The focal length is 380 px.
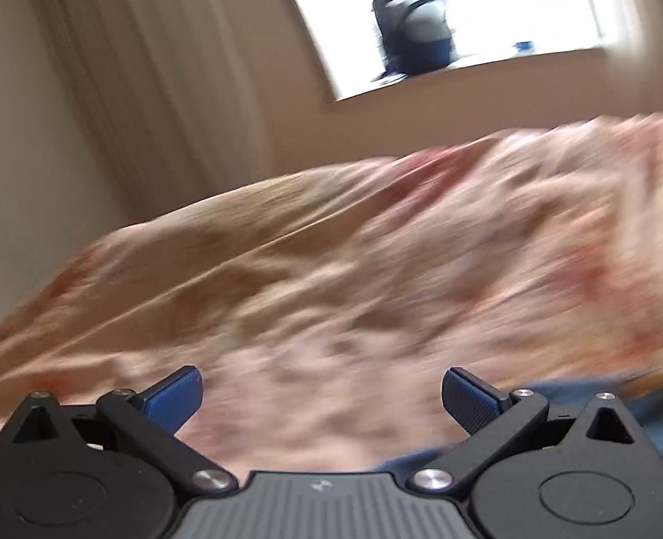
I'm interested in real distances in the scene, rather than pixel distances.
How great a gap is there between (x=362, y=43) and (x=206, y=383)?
1819 millimetres

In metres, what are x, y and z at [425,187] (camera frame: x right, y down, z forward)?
(0.089, -0.078, 0.346)

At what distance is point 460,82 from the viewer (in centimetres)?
132.0

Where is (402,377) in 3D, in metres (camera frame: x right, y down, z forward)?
(0.042, 0.063, 0.212)

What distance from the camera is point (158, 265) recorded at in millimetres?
398

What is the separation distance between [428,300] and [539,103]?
1438mm

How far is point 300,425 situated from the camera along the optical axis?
203mm

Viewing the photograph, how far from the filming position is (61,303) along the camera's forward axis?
41.9 centimetres

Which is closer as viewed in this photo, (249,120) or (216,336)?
(216,336)

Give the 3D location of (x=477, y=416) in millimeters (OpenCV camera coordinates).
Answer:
(46, 46, 106)

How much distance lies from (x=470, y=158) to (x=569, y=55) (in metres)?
1.31

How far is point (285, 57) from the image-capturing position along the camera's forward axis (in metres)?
1.44

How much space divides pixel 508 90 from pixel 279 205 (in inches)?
52.01

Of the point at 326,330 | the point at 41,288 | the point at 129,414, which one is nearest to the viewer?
the point at 129,414

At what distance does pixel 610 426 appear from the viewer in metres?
0.07

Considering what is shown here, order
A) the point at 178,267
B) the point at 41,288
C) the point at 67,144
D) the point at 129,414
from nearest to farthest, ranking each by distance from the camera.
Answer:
the point at 129,414 → the point at 178,267 → the point at 41,288 → the point at 67,144

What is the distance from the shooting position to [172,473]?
60 millimetres

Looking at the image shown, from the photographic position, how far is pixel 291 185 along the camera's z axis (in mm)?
435

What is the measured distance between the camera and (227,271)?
35.1cm

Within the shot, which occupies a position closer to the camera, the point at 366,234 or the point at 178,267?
the point at 366,234

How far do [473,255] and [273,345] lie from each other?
0.16 meters

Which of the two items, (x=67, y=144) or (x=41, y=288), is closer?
(x=41, y=288)

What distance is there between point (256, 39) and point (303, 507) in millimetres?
1733
